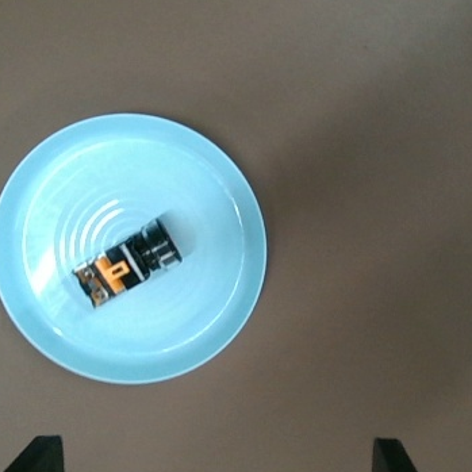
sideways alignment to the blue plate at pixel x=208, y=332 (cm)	left by 2.1
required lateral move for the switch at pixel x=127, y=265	left
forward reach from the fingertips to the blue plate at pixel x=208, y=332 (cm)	21.8
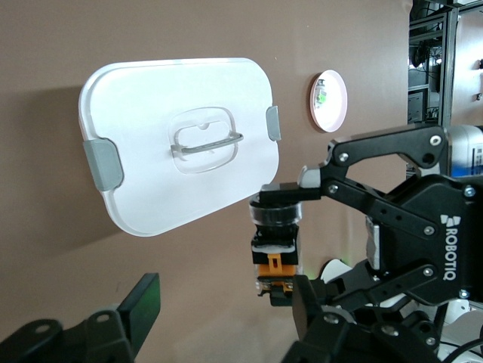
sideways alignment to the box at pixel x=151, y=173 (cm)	left by 12.0
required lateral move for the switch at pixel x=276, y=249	right
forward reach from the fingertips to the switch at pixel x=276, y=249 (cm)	1.9
